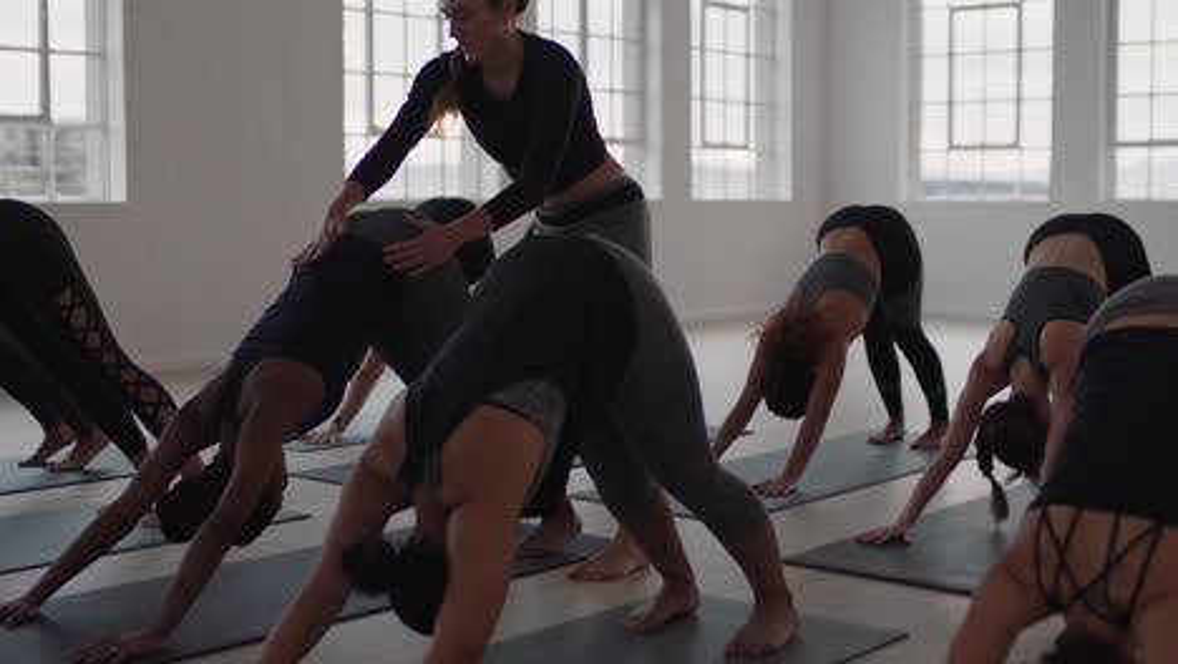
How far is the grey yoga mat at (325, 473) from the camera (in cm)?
470.7
